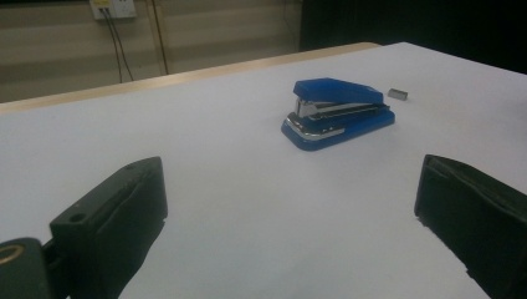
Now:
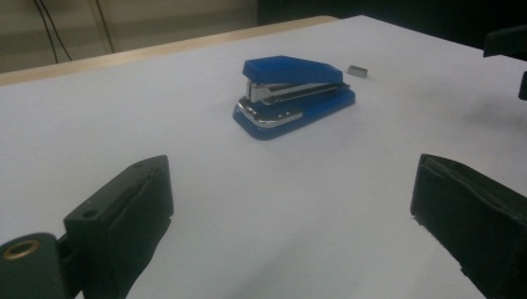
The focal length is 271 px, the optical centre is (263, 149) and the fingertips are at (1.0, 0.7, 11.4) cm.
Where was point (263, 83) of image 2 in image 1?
[311, 101]
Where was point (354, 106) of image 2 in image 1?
[394, 125]
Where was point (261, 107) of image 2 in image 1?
[307, 122]
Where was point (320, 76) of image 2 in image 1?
[362, 97]
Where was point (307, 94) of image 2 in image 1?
[349, 112]
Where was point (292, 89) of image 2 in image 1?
[336, 107]
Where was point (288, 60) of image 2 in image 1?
[334, 82]
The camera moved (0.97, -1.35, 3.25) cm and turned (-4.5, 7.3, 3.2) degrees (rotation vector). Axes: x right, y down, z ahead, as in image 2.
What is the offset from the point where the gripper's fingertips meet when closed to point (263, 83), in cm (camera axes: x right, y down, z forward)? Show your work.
Match in image 1: (311, 101)
Lens distortion: small
With the camera's turn undone = (311, 101) rotated by (4.5, -7.3, -3.2) degrees = (273, 78)
Parallax in x = 273 − 263 = 10 px
Pixels from centre = 273 − 263 = 10 px
Depth = (focal length × move right − pixels from centre × move ahead) ÷ parallax = (271 × 0.97 − 10 × 3.25) ÷ 10 = (262.87 − 32.5) ÷ 10 = 230.37 ÷ 10 = 23.0 cm
Right of the camera = (x − centre x) × depth ÷ focal length = (263 − 263) × 23.0 ÷ 271 = 0.0 cm
Down from the camera = (y − centre y) × depth ÷ focal length = (83 − 149) × 23.0 ÷ 271 = -5.6 cm
From the fingertips = (right, down, depth) − fingertips = (0.0, -5.6, 23.0) − (1.0, 0.7, 11.4) = (-1.0, -6.3, 11.6) cm
Is that point where the fingertips would close? no
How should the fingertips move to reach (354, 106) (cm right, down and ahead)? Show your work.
Match in image 1: (394, 125)
Lens distortion: small
With the camera's turn undone = (394, 125) rotated by (4.5, -7.3, -3.2) degrees = (353, 99)
Parallax in y = 99 − 106 = -7 px, too small to triangulate
Estimated depth ≈ 29.7 cm
Right of the camera = (x − centre x) × depth ÷ focal length = (354 − 263) × 29.7 ÷ 271 = 10.0 cm
Down from the camera = (y − centre y) × depth ÷ focal length = (106 − 149) × 29.7 ÷ 271 = -4.7 cm
From the fingertips = (right, down, depth) − fingertips = (10.0, -4.7, 29.7) − (1.0, 0.7, 11.4) = (9.0, -5.4, 18.3) cm
Is that point where the fingertips would close? no
